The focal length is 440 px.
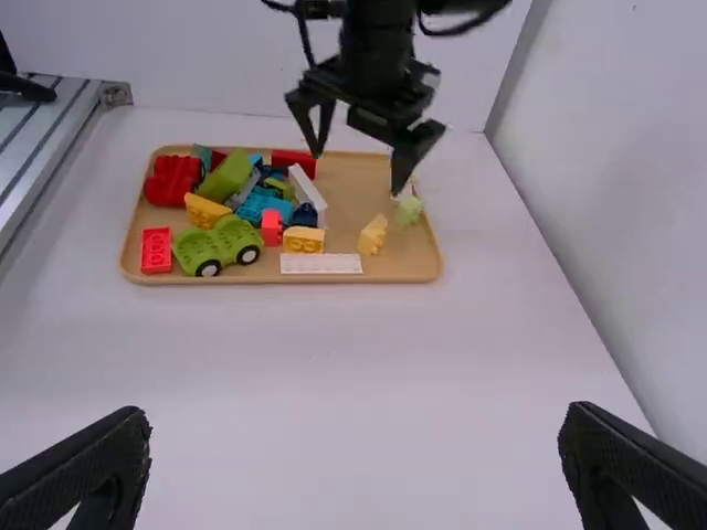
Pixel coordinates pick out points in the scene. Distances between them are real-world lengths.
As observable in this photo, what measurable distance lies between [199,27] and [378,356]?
547 millimetres

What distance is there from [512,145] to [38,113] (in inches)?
29.02

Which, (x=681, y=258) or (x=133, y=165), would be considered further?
(x=133, y=165)

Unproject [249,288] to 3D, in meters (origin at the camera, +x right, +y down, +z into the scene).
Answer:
(-0.118, 0.021, 0.487)

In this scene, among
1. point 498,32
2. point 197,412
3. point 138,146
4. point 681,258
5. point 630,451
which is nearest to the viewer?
point 630,451

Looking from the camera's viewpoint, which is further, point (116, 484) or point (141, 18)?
point (141, 18)

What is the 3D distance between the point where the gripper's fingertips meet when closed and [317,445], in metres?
0.310

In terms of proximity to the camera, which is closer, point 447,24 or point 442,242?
point 442,242

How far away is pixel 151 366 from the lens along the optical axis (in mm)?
406

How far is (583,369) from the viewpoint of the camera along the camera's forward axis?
478 millimetres

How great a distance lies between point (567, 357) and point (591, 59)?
15.77 inches

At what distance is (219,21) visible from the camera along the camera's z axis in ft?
2.069

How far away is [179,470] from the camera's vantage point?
348 millimetres

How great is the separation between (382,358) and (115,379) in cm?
25.4

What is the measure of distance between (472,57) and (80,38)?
60.3 centimetres

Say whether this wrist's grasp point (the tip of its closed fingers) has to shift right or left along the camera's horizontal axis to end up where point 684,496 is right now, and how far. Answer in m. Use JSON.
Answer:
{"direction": "right", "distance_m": 0.046}

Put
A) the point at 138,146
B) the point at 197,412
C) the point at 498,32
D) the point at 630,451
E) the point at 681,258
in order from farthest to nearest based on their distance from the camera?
the point at 498,32 > the point at 138,146 > the point at 681,258 > the point at 197,412 > the point at 630,451

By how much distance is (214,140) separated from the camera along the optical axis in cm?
67.7

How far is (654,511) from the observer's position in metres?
0.067

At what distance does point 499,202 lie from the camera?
674 millimetres

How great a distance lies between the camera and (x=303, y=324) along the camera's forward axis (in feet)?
1.523

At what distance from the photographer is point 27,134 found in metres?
0.553

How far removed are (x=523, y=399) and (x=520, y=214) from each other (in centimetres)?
32.0

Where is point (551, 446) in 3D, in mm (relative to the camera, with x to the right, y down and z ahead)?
(188, 168, 410)

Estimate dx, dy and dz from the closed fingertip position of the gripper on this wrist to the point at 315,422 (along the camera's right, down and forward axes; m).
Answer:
(-0.036, 0.103, 0.298)

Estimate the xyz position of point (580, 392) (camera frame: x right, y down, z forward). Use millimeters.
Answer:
(240, 130, 457)

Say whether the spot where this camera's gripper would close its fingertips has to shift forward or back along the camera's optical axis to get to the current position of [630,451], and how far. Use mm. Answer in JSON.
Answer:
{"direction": "back", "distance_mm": 24}
